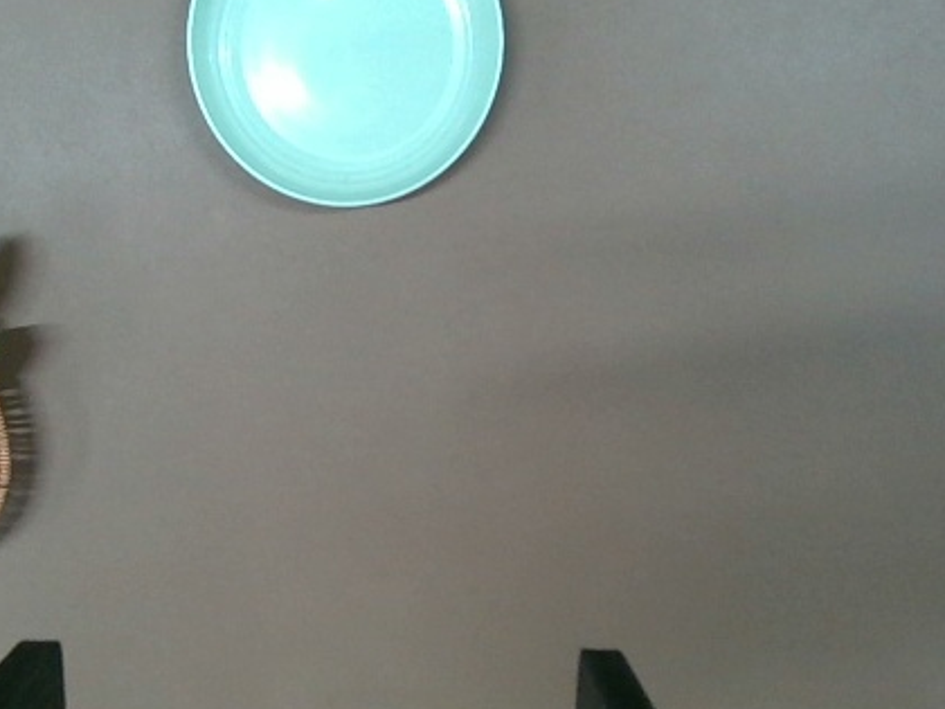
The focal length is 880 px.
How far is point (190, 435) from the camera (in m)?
0.630
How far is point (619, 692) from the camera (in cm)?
13.1
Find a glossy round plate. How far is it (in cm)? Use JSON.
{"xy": [347, 21], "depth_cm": 56.2}
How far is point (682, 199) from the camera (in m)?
0.587
